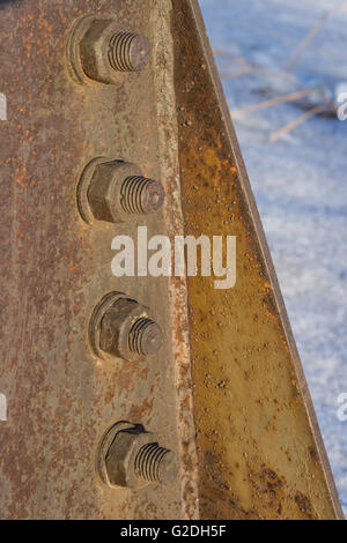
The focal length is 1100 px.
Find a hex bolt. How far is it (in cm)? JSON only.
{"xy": [117, 192], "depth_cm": 69.9}
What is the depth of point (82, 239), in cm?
70.1
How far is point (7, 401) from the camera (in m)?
0.656
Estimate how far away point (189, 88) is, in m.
0.770
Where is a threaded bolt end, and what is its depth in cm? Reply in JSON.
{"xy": [141, 195], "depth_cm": 69.8}
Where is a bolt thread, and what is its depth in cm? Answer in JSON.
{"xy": [150, 462], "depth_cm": 73.2}
